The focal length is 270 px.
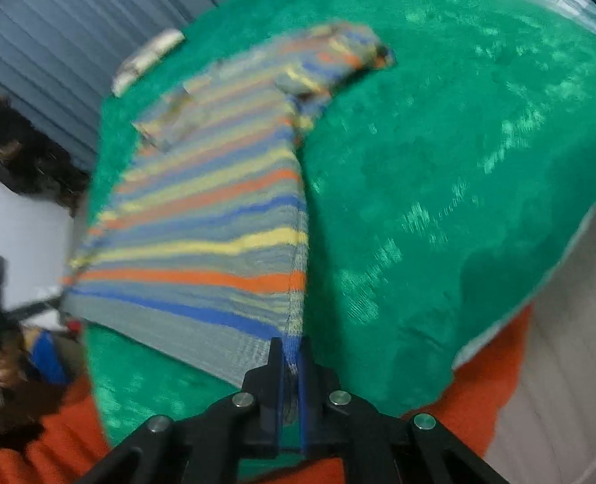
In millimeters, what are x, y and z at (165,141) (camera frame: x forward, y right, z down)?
(367, -202, -161)

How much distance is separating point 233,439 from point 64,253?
229.6cm

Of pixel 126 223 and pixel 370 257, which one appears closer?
pixel 370 257

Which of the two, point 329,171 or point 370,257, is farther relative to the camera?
point 329,171

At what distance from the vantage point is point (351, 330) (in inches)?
6.33

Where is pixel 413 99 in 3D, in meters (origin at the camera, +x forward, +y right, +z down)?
(0.227, 0.115, -0.144)

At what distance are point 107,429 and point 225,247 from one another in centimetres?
23.4

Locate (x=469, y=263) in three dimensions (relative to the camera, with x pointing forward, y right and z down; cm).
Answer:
(14.9, 11.0, 1.1)

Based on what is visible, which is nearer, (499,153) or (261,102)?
(499,153)

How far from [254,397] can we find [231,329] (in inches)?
3.46

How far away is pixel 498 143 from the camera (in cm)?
17.2

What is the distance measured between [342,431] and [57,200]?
2630 millimetres

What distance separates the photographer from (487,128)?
0.18 m

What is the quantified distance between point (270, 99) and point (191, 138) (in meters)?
0.12

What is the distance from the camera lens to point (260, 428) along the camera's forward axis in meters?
0.06

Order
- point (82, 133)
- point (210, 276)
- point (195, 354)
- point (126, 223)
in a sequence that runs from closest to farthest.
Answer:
1. point (195, 354)
2. point (210, 276)
3. point (126, 223)
4. point (82, 133)

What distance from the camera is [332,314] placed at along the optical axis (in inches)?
6.68

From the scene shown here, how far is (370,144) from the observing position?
0.725 ft

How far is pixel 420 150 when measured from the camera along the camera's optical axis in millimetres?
198

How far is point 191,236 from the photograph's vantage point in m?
0.23

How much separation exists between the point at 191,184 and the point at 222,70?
30.4cm

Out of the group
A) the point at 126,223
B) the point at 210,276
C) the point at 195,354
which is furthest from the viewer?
the point at 126,223

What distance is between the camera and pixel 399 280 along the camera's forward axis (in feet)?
0.54
